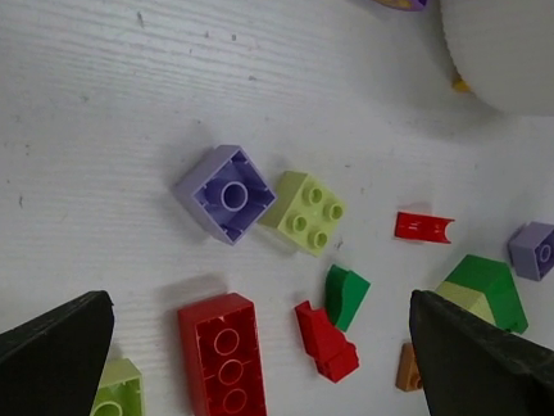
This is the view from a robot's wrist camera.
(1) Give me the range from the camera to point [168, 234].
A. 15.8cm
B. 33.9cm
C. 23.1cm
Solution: C. 23.1cm
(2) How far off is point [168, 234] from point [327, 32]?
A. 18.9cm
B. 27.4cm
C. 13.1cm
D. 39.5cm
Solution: C. 13.1cm
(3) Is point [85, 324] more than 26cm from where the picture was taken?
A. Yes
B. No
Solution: B. No
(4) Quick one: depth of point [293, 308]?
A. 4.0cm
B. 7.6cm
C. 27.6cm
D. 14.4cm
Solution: C. 27.6cm
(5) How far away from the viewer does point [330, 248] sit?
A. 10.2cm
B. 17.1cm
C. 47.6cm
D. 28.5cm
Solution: D. 28.5cm
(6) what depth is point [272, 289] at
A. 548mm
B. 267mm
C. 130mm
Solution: B. 267mm
